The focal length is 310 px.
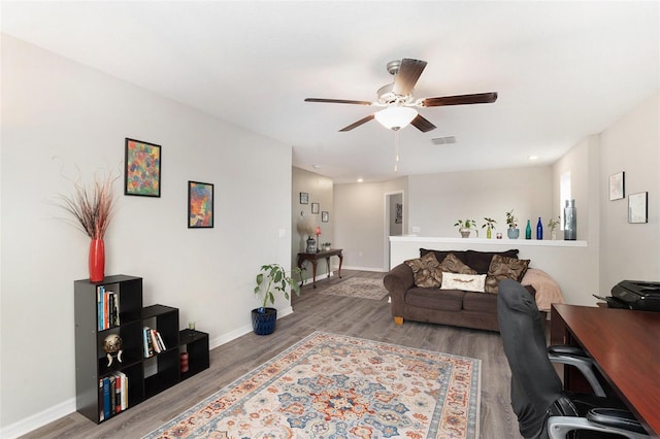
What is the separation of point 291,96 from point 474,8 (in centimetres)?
161

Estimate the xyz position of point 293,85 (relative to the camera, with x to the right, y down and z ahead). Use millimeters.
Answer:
(-301, -1108, 2580)

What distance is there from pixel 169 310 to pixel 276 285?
1903 millimetres

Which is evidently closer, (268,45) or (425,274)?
(268,45)

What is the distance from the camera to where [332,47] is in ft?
6.63

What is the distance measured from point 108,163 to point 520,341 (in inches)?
115

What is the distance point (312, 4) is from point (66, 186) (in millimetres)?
2064

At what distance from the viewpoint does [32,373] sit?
204 centimetres

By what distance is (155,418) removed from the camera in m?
2.14

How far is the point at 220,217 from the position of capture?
348 cm

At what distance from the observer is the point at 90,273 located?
7.31 feet

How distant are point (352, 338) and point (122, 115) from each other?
3111 millimetres

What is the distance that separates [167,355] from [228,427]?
38.0 inches

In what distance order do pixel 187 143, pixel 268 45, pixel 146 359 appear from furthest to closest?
1. pixel 187 143
2. pixel 146 359
3. pixel 268 45

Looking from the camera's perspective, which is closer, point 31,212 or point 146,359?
point 31,212

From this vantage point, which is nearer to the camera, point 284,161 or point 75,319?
point 75,319

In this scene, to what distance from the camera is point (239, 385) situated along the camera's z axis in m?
2.54

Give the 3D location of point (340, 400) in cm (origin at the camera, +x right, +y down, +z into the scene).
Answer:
(8, 135, 234)

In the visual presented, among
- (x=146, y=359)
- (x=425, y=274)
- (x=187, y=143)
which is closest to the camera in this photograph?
(x=146, y=359)

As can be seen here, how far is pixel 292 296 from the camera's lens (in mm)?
5562

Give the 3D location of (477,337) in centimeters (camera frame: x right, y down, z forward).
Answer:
(173, 138, 367)

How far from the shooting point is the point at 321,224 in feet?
24.4

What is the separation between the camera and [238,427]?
2027mm
